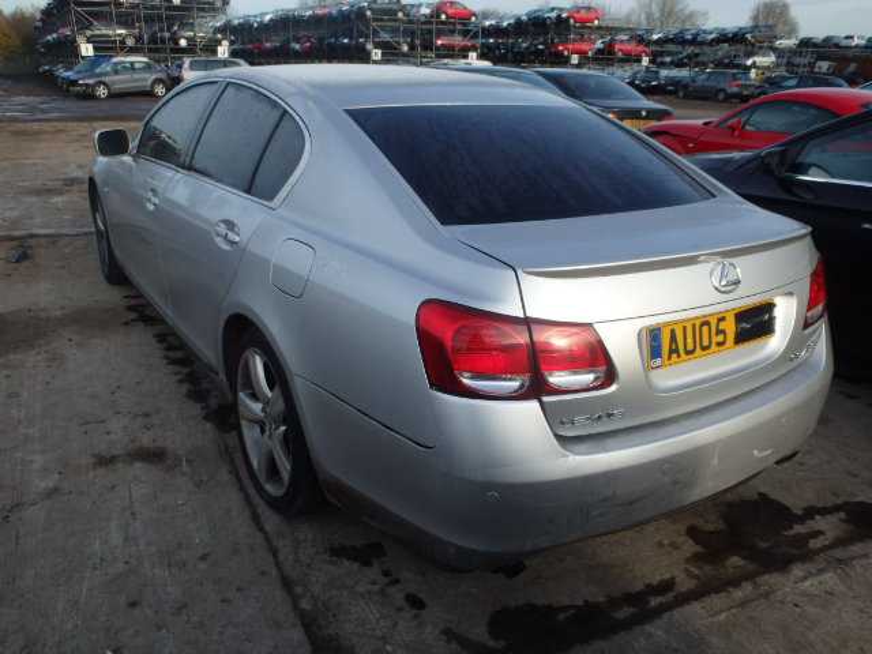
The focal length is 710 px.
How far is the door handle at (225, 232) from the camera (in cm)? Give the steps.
Edges: (213, 232), (240, 232)
True span ≈ 8.5 cm
Span in the image = 240 − 213 = 27 px
Distance = focal length × true span ÷ span in the image = 710 × 8.5 ÷ 27 = 223.5 cm
